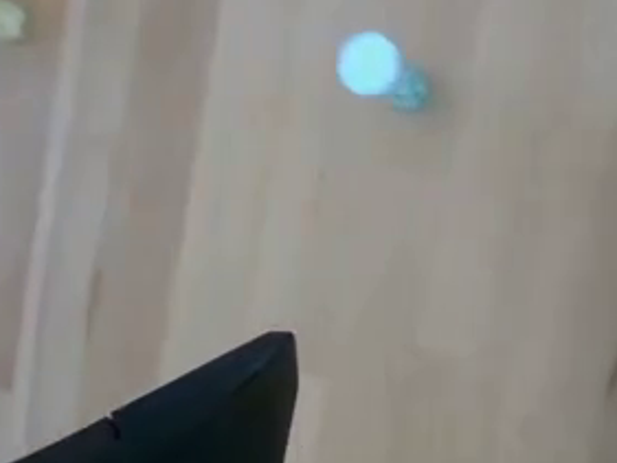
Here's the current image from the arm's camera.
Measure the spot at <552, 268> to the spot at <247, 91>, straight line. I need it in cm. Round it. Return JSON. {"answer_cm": 19}
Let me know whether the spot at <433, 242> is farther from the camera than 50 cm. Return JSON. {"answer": false}
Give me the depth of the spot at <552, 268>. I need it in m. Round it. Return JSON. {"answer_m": 0.33}
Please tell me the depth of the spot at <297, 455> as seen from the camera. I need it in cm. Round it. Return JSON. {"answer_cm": 39}
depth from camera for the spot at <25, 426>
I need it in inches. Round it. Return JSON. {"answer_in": 18}
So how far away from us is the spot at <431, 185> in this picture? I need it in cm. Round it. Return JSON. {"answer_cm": 35}
